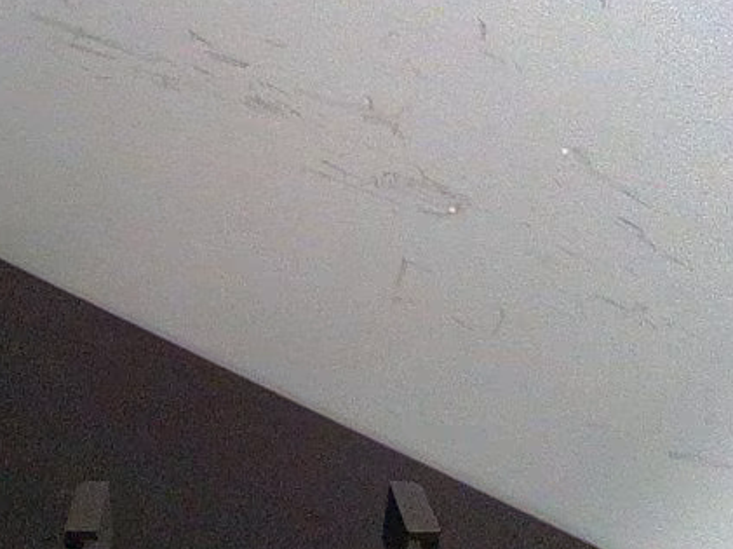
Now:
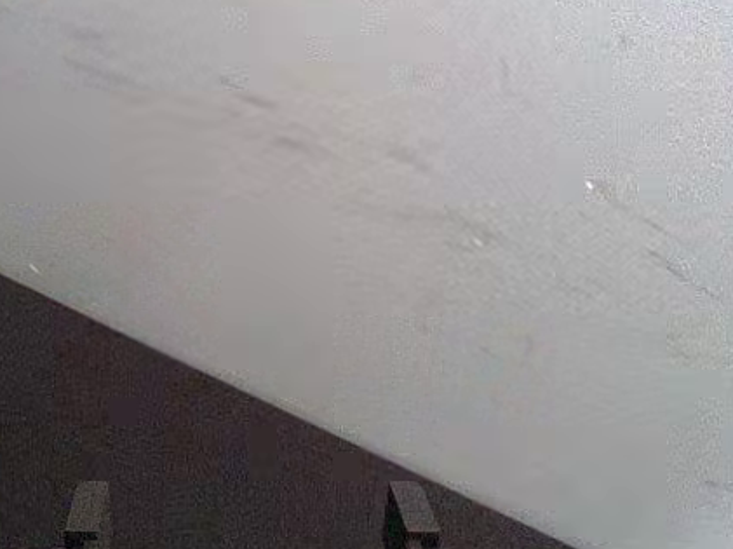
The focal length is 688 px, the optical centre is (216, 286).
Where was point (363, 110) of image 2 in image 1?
[337, 70]
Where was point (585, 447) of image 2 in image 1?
[553, 418]
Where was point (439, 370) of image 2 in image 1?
[409, 340]
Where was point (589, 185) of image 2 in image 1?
[564, 151]
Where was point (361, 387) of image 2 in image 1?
[330, 358]
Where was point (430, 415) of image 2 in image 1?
[400, 386]
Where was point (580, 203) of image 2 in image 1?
[555, 169]
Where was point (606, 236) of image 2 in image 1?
[580, 203]
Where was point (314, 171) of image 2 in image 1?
[286, 133]
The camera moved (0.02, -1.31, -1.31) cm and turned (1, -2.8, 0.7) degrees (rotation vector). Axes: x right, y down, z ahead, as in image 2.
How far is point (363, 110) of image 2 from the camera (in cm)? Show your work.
Same point in image 1: (337, 70)
Lens distortion: small
With the camera's turn undone = (337, 70) rotated by (-1, 2.8, -0.7) degrees = (369, 79)
Parallax in y = 79 - 110 = -31 px
Pixels from centre = 79 - 286 = -207 px
Depth = (focal length · move down - pixels from centre · move ahead) / parallax = (688 · (-1.31) - (-207) · (-1.31)) / (-31) = (-901.28 - 271.17) / (-31) = -1172.45 / (-31) = 37.8 cm
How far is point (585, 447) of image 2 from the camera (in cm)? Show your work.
Same point in image 1: (553, 418)
Lens distortion: small
With the camera's turn undone = (553, 418) rotated by (-1, 2.8, -0.7) degrees = (599, 430)
Parallax in y = 430 - 447 = -17 px
Pixels from centre = 430 - 286 = 144 px
Depth = (focal length · move down - pixels from centre · move ahead) / parallax = (688 · (-1.31) - 144 · (-1.31)) / (-17) = (-901.28 - (-188.64)) / (-17) = -712.64 / (-17) = 41.9 cm
